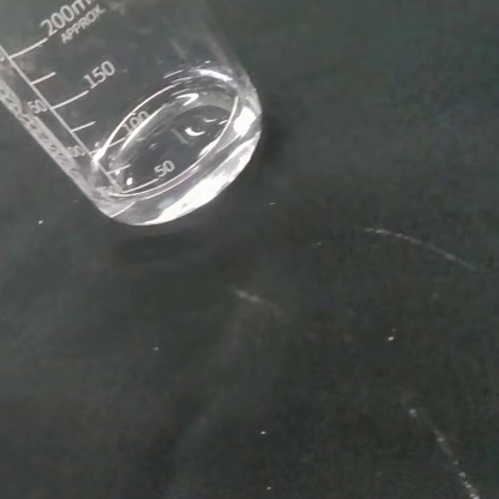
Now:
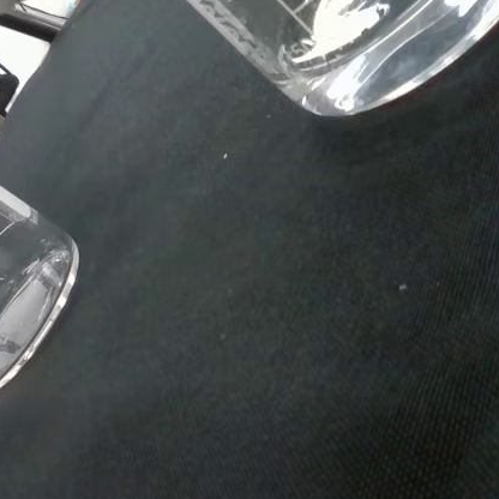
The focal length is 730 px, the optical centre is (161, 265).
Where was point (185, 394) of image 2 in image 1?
[15, 398]
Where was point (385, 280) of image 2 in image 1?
[147, 342]
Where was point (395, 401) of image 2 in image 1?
[148, 413]
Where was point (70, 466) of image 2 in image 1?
out of view
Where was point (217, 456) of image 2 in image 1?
[41, 440]
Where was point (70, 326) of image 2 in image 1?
out of view
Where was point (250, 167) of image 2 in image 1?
[60, 238]
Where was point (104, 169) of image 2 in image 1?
out of view
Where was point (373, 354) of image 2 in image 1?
[138, 386]
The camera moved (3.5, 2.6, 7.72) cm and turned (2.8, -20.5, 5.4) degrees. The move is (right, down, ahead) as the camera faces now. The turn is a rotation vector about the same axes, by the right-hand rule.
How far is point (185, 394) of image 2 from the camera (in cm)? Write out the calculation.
In image 1: (15, 398)
Lens distortion: small
Without the rotation = (15, 398) rotated by (-2.8, 20.5, -5.4) degrees = (294, 436)
Disparity in x = 294 - 185 = 109 px
Pixels from centre = 294 - 161 = 133 px
Depth = (focal length · move right - pixels from centre · move ahead) / disparity = (730 · 3.5 - 133 · 7.72) / 109 = (2555 - 1026.76) / 109 = 1528.24 / 109 = 14.0 cm
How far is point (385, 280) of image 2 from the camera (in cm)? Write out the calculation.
In image 1: (147, 342)
Lens distortion: small
Without the rotation = (147, 342) rotated by (-2.8, 20.5, -5.4) degrees = (428, 373)
Disparity in y = 373 - 280 = 93 px
Pixels from centre = 373 - 265 = 108 px
Depth = (focal length · move down - pixels from centre · move ahead) / disparity = (730 · 2.6 - 108 · 7.72) / 93 = (1898 - 833.76) / 93 = 1064.24 / 93 = 11.4 cm
